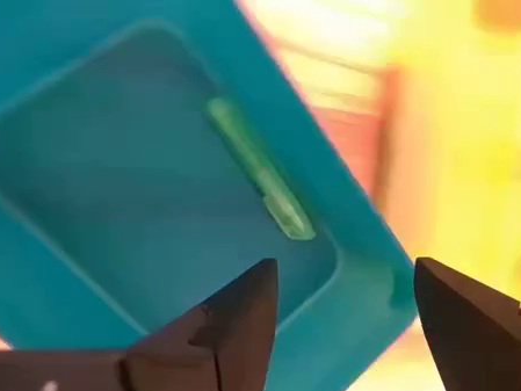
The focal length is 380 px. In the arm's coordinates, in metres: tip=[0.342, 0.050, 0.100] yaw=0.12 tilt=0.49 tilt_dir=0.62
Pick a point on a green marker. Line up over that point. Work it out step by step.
Green marker: at (280, 201)
Going straight down, the gripper lands at: (250, 226)
Error right in the image ≈ 0.014 m
Error up in the image ≈ 0.014 m
Image right, in the arm's axes = (cos(yaw), sin(yaw)) = (cos(0.12), sin(0.12)) = (0.993, 0.120)
Image up, in the arm's axes = (-sin(yaw), cos(yaw)) = (-0.120, 0.993)
Move = error right × image right + error up × image up = 0.014 × (0.993, 0.120) + 0.014 × (-0.120, 0.993) = (0.012, 0.016) m
Goal = tip + move = (0.342, 0.050) + (0.012, 0.016) = (0.354, 0.066) m
Distance to move = √(0.012² + 0.016²) = 0.02000 m
Lined up before the move (within 0.02 m)? 0.02000 ≥ 0.02, so no
